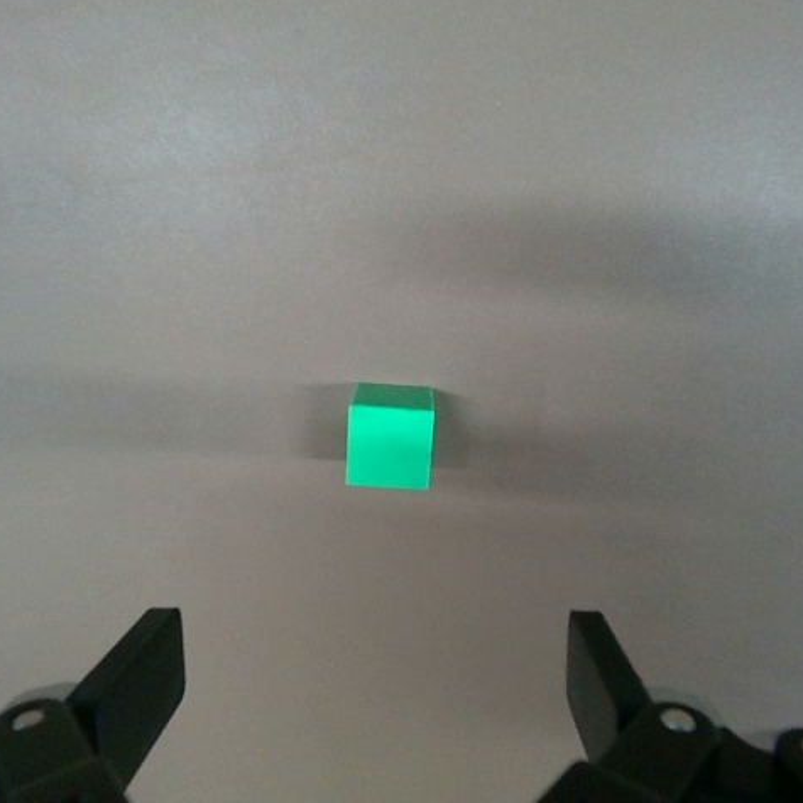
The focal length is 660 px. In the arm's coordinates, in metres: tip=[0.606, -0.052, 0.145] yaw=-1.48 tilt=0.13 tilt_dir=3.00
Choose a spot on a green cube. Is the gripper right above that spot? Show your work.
Green cube: at (391, 418)
Spot straight below the gripper: (404, 470)
Error right in the picture ≈ -0.003 m
Error up in the picture ≈ 0.034 m
Picture right, in the arm's axes = (cos(yaw), sin(yaw)) = (cos(-1.48), sin(-1.48)) = (0.091, -0.996)
Picture up, in the arm's axes = (-sin(yaw), cos(yaw)) = (0.996, 0.091)
Move = error right × picture right + error up × picture up = -0.003 × (0.091, -0.996) + 0.034 × (0.996, 0.091) = (0.034, 0.006) m
Target = tip + move = (0.606, -0.052) + (0.034, 0.006) = (0.640, -0.046) m
Length of the move = √(0.034² + 0.006²) = 0.035 m
Lined up (within 0.02 m)? 0.035 ≥ 0.02, so no
